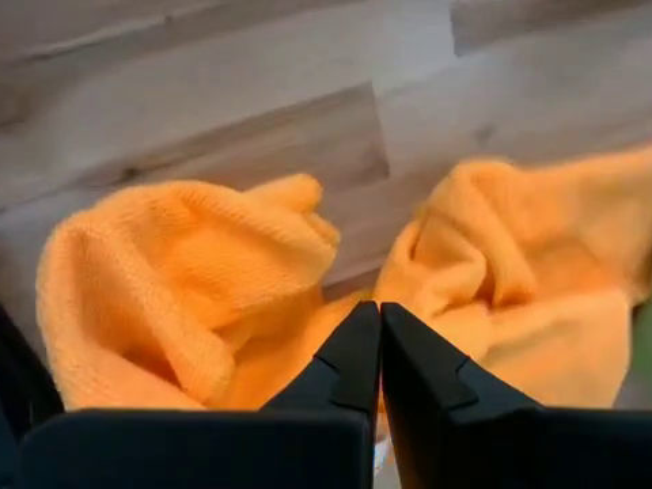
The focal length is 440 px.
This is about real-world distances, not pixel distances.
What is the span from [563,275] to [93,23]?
23.7 cm

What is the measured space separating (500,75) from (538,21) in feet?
0.09

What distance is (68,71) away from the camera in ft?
0.56

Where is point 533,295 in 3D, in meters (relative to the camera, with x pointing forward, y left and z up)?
(0.196, -0.094, -0.023)

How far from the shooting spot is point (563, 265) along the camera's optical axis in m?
0.23

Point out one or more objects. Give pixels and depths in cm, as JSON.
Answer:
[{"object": "orange towel", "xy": [177, 272], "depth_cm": 16.0}]

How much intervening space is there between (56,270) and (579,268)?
0.23m

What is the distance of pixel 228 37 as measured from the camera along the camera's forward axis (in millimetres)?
174

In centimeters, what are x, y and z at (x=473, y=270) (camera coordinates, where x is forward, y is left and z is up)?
(18.0, -6.1, -1.1)

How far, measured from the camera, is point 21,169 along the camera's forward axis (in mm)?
180

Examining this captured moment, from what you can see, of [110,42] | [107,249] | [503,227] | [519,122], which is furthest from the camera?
[519,122]

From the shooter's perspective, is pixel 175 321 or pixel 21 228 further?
pixel 21 228

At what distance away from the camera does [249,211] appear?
160 mm

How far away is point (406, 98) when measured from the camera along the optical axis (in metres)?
0.20

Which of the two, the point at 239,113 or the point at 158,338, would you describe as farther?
the point at 239,113

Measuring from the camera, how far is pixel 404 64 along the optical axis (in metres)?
0.19

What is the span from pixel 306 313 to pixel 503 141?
12.7 centimetres

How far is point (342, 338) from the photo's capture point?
0.267 ft
